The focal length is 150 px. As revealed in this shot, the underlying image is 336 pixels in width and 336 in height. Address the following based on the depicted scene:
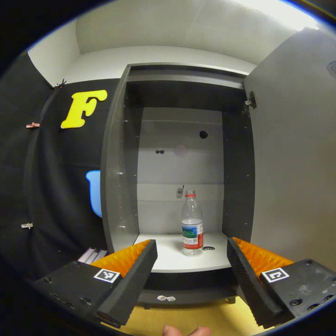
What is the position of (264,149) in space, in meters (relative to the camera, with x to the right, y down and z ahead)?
(0.215, -0.050, 0.283)

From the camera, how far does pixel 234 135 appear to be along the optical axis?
1.544 feet

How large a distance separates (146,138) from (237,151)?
355 mm

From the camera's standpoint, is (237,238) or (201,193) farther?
(201,193)

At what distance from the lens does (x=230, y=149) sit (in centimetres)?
50.3

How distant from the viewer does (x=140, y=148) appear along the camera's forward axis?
1.940 feet

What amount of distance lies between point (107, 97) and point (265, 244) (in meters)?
1.06

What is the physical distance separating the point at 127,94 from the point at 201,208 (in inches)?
20.80

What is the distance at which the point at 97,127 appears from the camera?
75.5 centimetres

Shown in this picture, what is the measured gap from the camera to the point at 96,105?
772 millimetres

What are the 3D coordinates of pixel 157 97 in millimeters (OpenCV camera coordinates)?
(-47, -291, 489)

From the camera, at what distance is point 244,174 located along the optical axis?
391 mm

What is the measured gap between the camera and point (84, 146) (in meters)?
0.73

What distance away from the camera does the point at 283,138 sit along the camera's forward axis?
216 millimetres

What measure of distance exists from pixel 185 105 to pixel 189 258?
63.5 cm

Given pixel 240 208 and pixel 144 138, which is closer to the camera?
pixel 240 208

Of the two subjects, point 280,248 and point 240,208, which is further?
point 240,208
